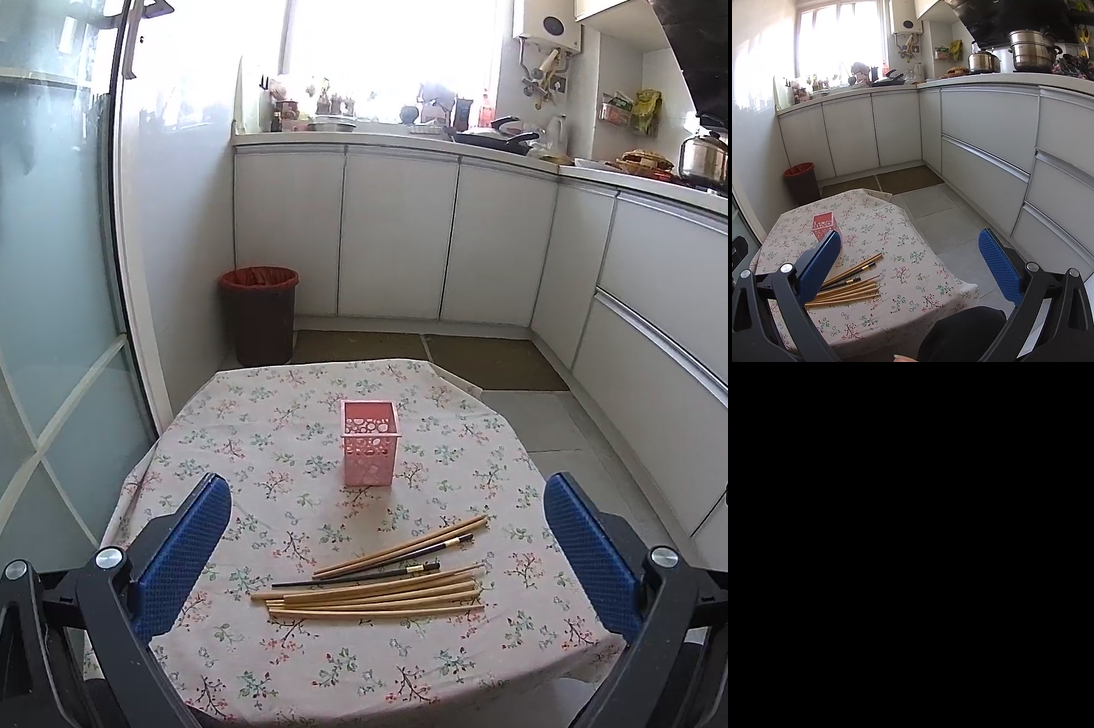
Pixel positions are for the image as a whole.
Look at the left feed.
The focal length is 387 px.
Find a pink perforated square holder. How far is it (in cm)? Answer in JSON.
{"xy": [369, 441], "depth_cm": 49.1}
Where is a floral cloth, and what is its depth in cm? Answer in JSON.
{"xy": [265, 437], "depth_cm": 60.3}
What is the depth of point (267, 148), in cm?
113.2
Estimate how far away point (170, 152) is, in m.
0.69
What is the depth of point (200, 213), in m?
0.96
